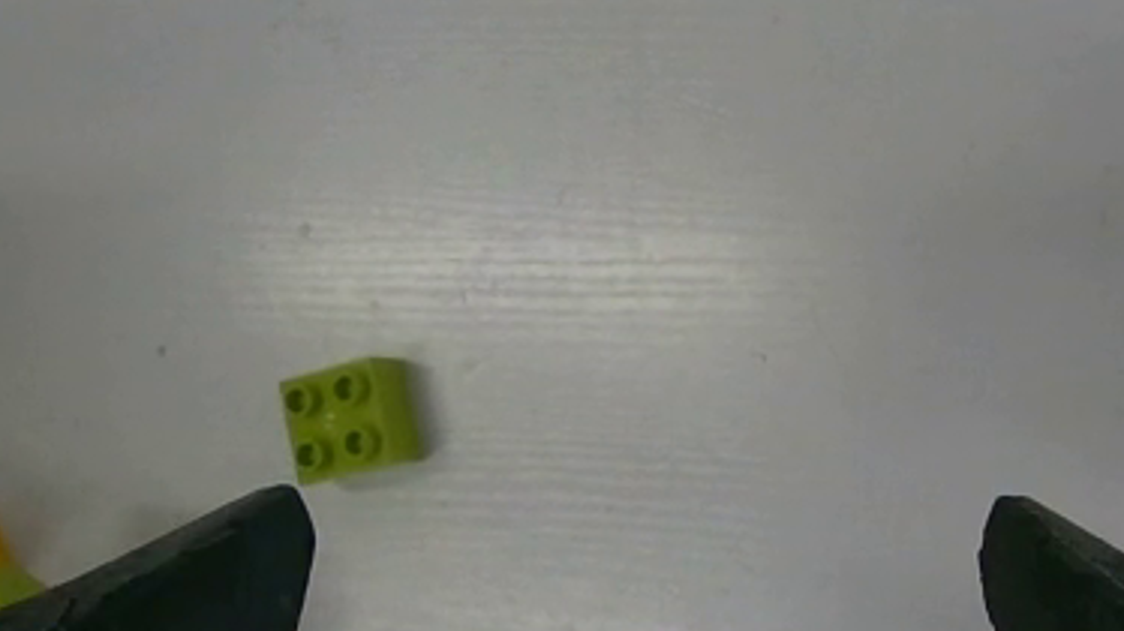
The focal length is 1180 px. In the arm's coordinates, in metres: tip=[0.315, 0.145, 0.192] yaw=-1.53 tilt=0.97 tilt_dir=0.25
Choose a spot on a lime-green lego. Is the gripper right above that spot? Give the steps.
Lime-green lego: at (347, 413)
Going straight down, the gripper lands at: (856, 485)
Gap right in the image ≈ -0.143 m
Gap up in the image ≈ 0.019 m
Image right, in the arm's axes = (cos(yaw), sin(yaw)) = (cos(-1.53), sin(-1.53)) = (0.041, -0.999)
Image up, in the arm's axes = (-sin(yaw), cos(yaw)) = (0.999, 0.041)
Move = gap right * image right + gap up * image up = -0.143 * (0.041, -0.999) + 0.019 * (0.999, 0.041) = (0.013, 0.144) m
Target = tip + move = (0.315, 0.145) + (0.013, 0.144) = (0.328, 0.289) m
Length of the move = sqrt(0.013^2 + 0.144^2) = 0.145 m
Lined up (within 0.02 m)? 0.145 >= 0.02, so no
